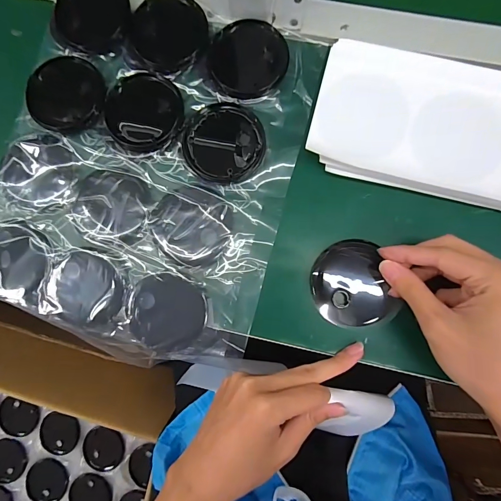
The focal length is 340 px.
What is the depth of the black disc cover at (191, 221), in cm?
31.7
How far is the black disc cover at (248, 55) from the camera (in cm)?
32.5
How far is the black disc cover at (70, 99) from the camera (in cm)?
33.3
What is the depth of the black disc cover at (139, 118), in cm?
32.6
